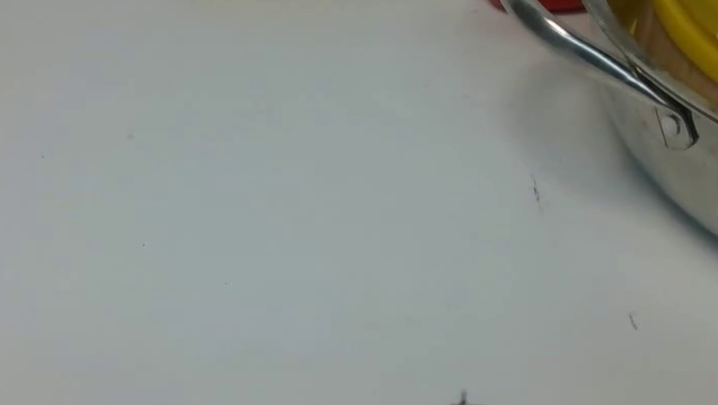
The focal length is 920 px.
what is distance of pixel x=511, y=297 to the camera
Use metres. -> ~0.314 m.
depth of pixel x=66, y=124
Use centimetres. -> ~37.6 cm.
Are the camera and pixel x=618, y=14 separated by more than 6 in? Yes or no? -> Yes.
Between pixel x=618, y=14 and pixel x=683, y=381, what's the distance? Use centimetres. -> ~15.9 cm.
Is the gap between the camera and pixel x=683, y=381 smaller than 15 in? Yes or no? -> Yes.
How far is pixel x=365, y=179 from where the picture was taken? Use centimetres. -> ~35.8 cm.
